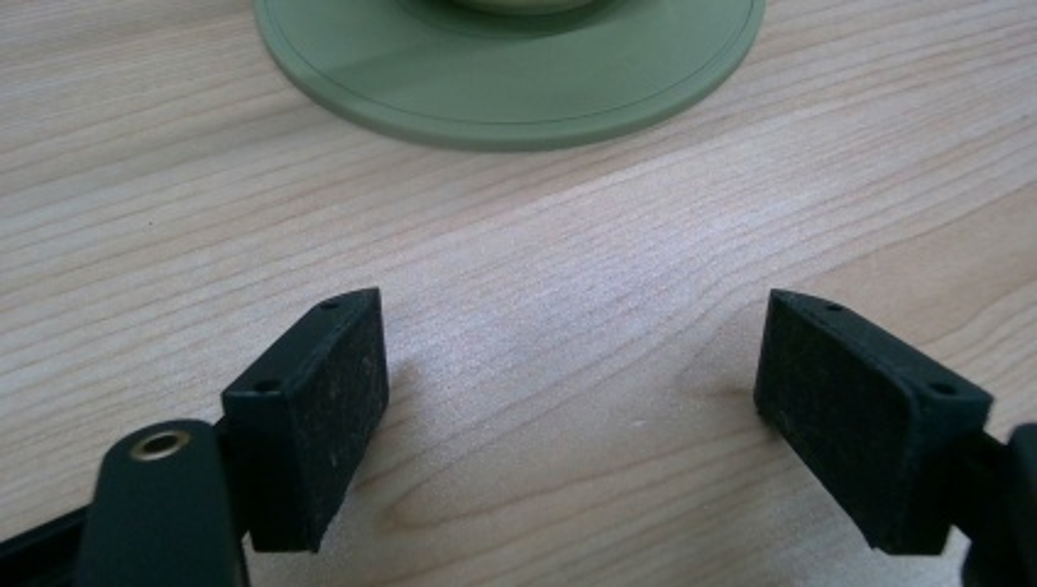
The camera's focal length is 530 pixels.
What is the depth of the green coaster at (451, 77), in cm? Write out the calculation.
True size ≈ 12.1 cm
Opposite edges: (287, 74), (730, 74)
Apparent size = 730 − 287 = 443 px
Depth = focal length × true size / apparent size = 530 × 12.1 / 443 = 14.5 cm
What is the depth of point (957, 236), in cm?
12.2
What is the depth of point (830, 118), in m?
0.14
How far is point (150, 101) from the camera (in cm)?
14.4
